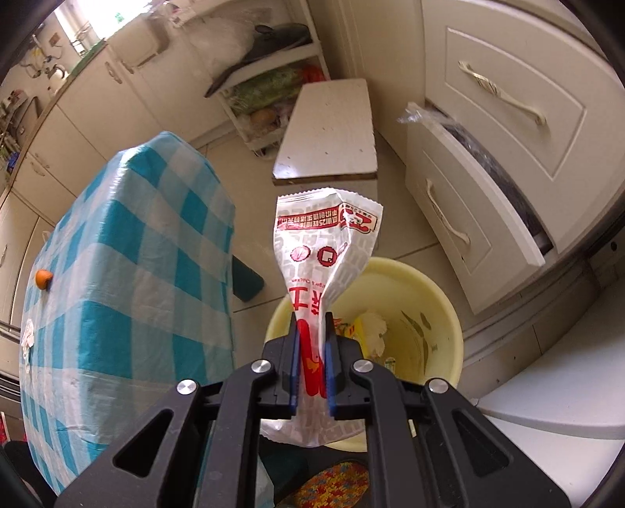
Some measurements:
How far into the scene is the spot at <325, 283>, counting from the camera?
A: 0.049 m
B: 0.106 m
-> B: 0.106 m
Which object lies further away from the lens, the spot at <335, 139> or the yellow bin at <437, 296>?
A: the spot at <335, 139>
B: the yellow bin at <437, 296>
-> A: the spot at <335, 139>
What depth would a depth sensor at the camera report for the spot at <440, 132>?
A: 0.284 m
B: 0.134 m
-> A: 0.284 m
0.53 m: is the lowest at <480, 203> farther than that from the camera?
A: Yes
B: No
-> B: No
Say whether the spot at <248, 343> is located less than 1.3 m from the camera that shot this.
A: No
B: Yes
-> B: Yes
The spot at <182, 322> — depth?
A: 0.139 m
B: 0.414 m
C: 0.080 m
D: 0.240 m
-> D: 0.240 m
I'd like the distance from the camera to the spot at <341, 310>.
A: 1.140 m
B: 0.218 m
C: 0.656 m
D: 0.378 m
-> D: 0.378 m
